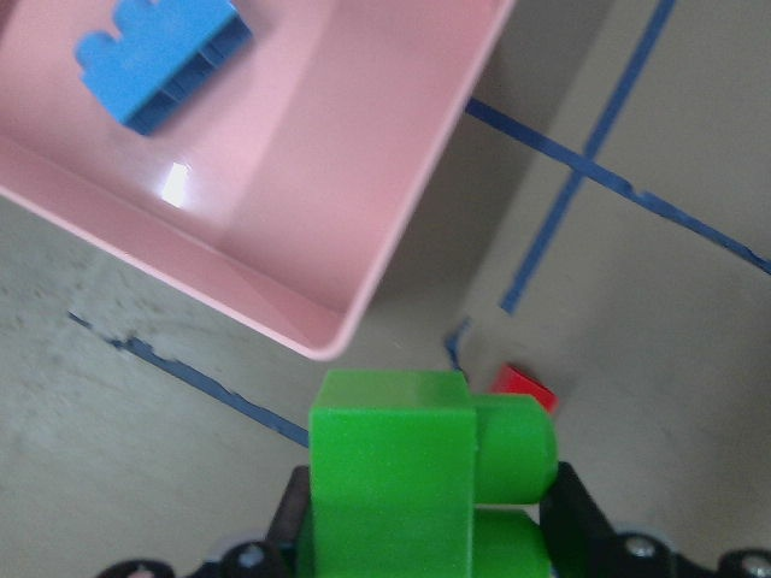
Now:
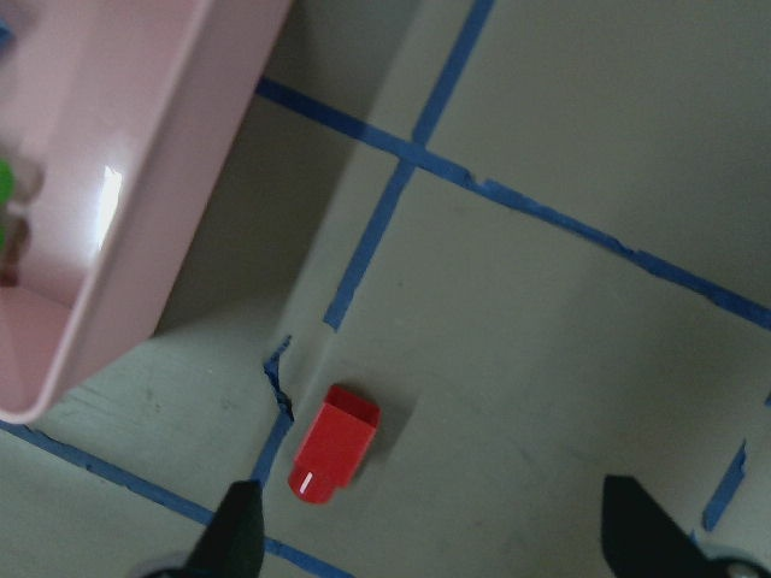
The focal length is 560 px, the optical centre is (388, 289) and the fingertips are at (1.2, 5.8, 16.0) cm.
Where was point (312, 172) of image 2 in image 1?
[498, 176]
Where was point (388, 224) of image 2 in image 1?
[559, 225]
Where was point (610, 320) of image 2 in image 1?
[742, 319]
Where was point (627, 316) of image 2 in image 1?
[756, 316]
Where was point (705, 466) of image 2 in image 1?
out of view
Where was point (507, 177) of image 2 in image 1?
[661, 190]
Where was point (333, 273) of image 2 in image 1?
[510, 265]
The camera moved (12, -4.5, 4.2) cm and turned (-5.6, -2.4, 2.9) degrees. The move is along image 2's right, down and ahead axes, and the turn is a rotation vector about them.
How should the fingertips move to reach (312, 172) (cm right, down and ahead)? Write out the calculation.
In image 1: (498, 176)
Lens distortion: small
Without the rotation = (498, 176) rotated by (5.6, 2.4, -2.9) degrees = (518, 110)
Disparity in x = 518 − 312 = 206 px
Pixels from centre = 518 − 388 = 130 px
Depth = (focal length × move right − pixels from centre × move ahead) ÷ disparity = (560 × 12 − 130 × 4.2) ÷ 206 = (6720 − 546) ÷ 206 = 6174 ÷ 206 = 30.0 cm
Right of the camera = (x − centre x) × depth ÷ focal length = (312 − 388) × 30.0 ÷ 560 = -4.1 cm
Down from the camera = (y − centre y) × depth ÷ focal length = (172 − 289) × 30.0 ÷ 560 = -6.3 cm
Offset = (right, down, depth) − fingertips = (-4.1, -6.3, 30.0) − (1.2, 5.8, 16.0) = (-5.3, -12.1, 14.0) cm
Is that point where the fingertips would close? no
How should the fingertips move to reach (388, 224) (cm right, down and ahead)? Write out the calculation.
In image 1: (559, 225)
Lens distortion: small
Without the rotation = (559, 225) rotated by (5.6, 2.4, -2.9) degrees = (583, 158)
Disparity in x = 583 − 388 = 195 px
Pixels from centre = 583 − 388 = 195 px
Depth = (focal length × move right − pixels from centre × move ahead) ÷ disparity = (560 × 12 − 195 × 4.2) ÷ 195 = (6720 − 819) ÷ 195 = 5901 ÷ 195 = 30.3 cm
Right of the camera = (x − centre x) × depth ÷ focal length = (388 − 388) × 30.3 ÷ 560 = 0.0 cm
Down from the camera = (y − centre y) × depth ÷ focal length = (224 − 289) × 30.3 ÷ 560 = -3.5 cm
Offset = (right, down, depth) − fingertips = (0.0, -3.5, 30.3) − (1.2, 5.8, 16.0) = (-1.2, -9.3, 14.3) cm
Is that point where the fingertips would close? no
